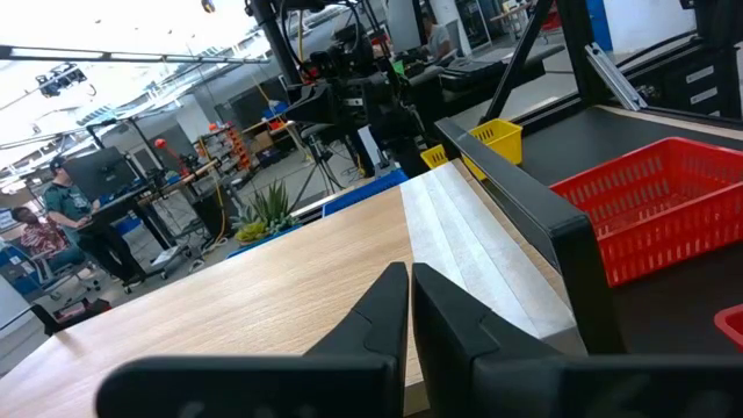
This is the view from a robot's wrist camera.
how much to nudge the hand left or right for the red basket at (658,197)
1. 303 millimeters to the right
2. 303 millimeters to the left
1. 303 millimeters to the right
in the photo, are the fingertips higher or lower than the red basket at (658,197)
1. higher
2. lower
2. lower
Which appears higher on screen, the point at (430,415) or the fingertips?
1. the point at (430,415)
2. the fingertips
2. the fingertips
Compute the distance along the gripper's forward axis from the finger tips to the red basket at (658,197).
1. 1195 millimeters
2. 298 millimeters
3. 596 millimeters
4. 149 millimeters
2. 298 millimeters
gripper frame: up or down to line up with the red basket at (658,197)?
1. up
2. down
2. down
